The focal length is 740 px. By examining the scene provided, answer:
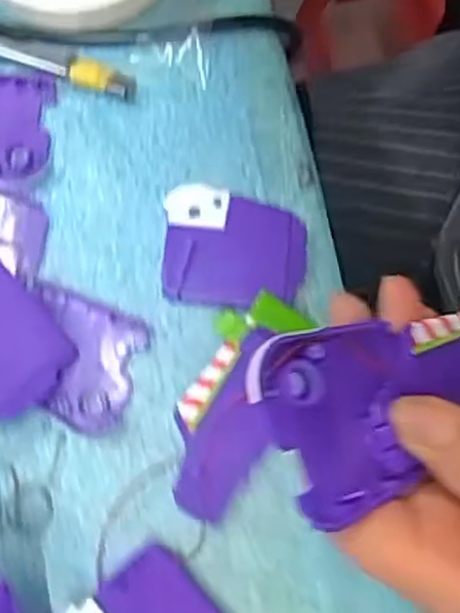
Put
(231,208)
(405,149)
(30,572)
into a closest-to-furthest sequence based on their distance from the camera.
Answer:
1. (30,572)
2. (231,208)
3. (405,149)

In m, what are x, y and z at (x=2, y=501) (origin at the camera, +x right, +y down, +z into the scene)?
(-0.091, 0.078, 0.298)

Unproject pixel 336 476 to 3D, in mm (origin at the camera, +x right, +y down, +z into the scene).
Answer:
(30, 47, 217)

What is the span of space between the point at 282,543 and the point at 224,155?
0.167 meters

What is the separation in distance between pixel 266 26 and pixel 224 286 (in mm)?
131

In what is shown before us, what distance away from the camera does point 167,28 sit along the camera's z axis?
33.7 cm

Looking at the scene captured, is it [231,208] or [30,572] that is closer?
[30,572]

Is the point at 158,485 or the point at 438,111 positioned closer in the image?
the point at 158,485

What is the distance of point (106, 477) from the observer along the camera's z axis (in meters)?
0.302

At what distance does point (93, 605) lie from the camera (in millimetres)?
274

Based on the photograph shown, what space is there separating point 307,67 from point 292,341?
3.511 ft

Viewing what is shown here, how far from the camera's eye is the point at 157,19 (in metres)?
0.338

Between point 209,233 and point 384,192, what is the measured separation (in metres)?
0.136

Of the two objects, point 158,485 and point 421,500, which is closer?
point 421,500

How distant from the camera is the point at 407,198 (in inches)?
16.53

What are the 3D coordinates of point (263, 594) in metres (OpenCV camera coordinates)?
(0.013, 0.112, 0.303)

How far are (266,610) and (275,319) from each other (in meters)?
0.113

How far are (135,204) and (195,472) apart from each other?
118mm

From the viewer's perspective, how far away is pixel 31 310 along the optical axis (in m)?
0.303

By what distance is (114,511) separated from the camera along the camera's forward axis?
0.300 m

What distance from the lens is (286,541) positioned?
1.010ft

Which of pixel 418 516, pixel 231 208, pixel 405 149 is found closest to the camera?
pixel 418 516

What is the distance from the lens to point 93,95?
330mm
